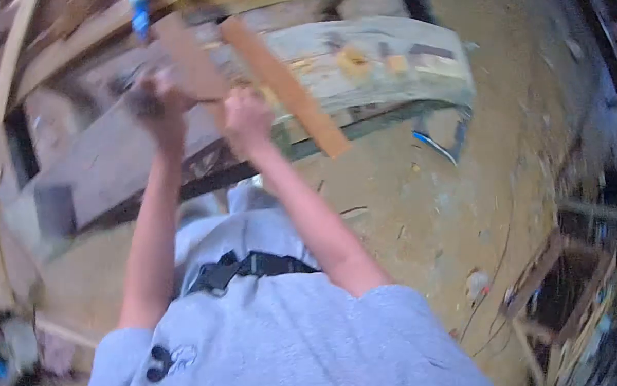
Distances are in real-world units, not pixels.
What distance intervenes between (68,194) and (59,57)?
286mm

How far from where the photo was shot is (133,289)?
316 millimetres

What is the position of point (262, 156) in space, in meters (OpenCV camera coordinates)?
(-0.065, -0.052, 0.448)

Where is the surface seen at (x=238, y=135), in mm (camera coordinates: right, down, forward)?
(-103, -86, 460)

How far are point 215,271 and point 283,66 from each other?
0.341 m

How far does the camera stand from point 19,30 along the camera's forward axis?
370 millimetres

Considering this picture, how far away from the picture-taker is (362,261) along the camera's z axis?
14.12 inches

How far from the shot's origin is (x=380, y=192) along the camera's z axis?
4.795 ft

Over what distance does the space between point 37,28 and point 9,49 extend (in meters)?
0.077

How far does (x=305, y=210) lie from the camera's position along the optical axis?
1.374 ft

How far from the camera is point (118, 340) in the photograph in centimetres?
25.2

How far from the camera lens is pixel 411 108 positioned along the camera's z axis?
2.459ft

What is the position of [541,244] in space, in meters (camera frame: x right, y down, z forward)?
(1.887, 0.400, 1.986)

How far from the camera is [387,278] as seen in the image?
1.188 feet

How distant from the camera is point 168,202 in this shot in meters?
0.341

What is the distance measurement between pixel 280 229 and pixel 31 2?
2.253 feet
